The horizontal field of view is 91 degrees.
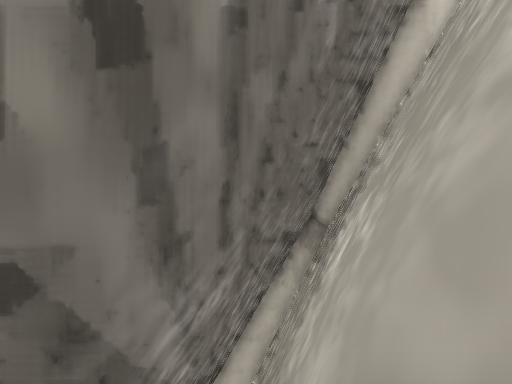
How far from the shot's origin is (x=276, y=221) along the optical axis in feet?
1.21

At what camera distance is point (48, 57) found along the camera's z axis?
0.147ft

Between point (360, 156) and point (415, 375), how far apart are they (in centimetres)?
93.0

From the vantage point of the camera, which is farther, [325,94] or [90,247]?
[325,94]

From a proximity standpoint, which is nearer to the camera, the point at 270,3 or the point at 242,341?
the point at 270,3

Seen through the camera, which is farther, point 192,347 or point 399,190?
point 192,347

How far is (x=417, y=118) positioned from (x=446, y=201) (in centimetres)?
24.8

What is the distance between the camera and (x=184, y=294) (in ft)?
0.54

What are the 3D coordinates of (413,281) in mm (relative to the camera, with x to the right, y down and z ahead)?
(67, 38, 107)

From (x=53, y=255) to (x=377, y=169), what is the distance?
474 millimetres

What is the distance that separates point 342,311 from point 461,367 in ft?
0.46

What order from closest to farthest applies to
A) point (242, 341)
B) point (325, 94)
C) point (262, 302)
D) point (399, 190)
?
point (399, 190)
point (325, 94)
point (242, 341)
point (262, 302)

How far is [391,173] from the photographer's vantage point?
0.29 meters

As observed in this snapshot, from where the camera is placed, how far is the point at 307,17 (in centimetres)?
13.3

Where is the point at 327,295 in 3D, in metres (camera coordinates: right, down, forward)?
(0.082, 0.119, 0.287)

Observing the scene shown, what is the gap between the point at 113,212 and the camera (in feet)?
0.25

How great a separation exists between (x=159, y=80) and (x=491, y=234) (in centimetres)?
10.6

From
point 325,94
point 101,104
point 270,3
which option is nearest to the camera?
point 101,104

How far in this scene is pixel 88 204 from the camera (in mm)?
67

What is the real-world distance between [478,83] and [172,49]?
18.8 centimetres

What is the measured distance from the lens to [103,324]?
9.9 centimetres

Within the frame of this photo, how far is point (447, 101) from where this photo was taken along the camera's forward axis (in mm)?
210

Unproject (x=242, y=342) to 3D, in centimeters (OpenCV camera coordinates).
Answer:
(-4.5, 50.3, 83.7)
